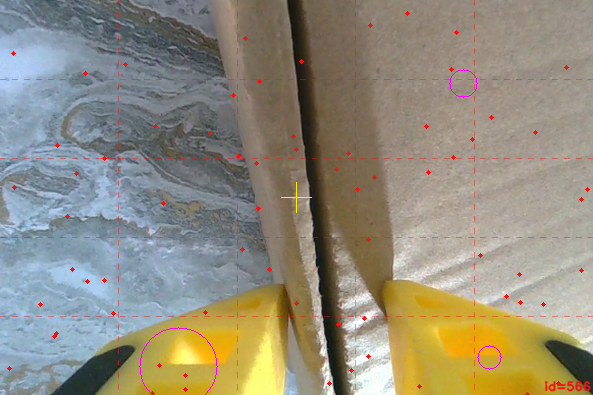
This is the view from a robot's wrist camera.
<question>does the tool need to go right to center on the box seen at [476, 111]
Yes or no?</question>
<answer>yes</answer>
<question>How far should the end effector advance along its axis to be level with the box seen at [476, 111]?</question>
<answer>around 2.2 centimeters</answer>
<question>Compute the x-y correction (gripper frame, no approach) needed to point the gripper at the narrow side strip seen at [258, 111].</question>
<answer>1.4 centimeters left and 4.7 centimeters up</answer>
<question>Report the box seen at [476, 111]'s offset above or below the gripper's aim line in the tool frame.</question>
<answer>3.9 centimeters up</answer>
